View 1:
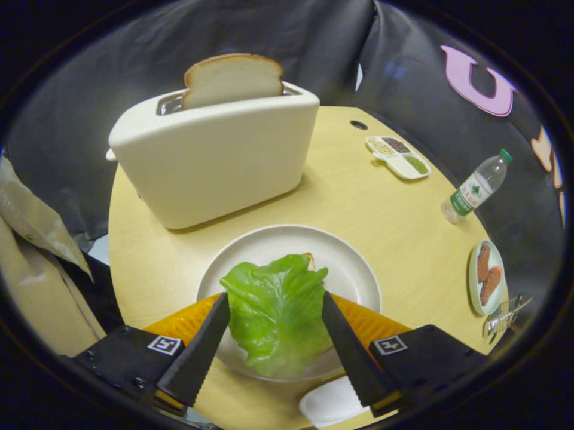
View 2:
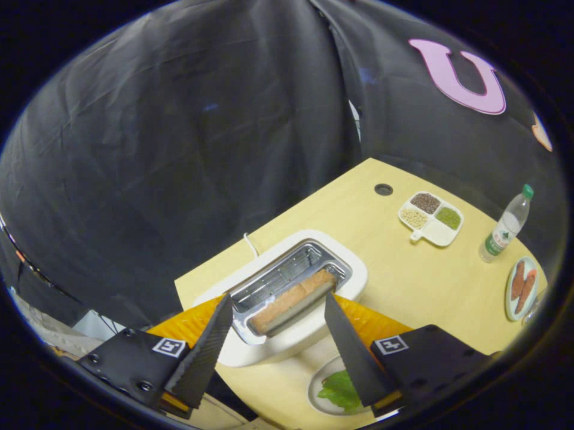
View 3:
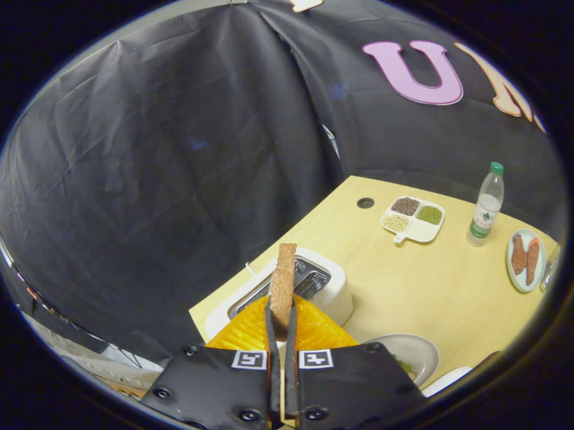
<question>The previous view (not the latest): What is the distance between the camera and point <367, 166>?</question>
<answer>62.4 centimeters or so.</answer>
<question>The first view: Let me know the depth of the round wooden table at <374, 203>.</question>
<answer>That's 31.8 centimeters.</answer>
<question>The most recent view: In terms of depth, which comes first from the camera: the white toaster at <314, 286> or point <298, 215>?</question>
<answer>The nearer one is the white toaster at <314, 286>.</answer>
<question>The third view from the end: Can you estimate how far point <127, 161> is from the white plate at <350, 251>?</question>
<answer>About 25.2 centimeters, straight-line.</answer>
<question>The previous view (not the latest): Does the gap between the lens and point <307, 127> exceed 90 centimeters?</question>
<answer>no</answer>
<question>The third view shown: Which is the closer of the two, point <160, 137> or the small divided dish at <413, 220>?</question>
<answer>The small divided dish at <413, 220> is nearer the lens.</answer>
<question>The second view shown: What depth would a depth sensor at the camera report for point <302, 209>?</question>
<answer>I'd say 53.2 centimeters.</answer>
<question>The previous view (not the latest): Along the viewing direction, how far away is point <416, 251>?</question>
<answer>35.0 centimeters or so.</answer>
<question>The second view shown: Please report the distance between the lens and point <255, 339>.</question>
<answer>Close to 15.4 centimeters.</answer>
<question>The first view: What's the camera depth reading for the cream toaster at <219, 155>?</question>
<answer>It's about 16.7 centimeters away.</answer>
